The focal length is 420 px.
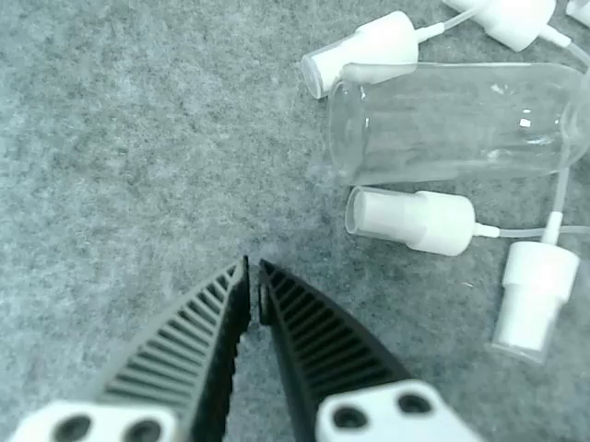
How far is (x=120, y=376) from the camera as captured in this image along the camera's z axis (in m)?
0.087

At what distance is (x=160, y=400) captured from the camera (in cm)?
8.0

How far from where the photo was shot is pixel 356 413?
74 mm

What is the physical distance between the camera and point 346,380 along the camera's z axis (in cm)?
8.6

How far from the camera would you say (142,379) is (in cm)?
8.4
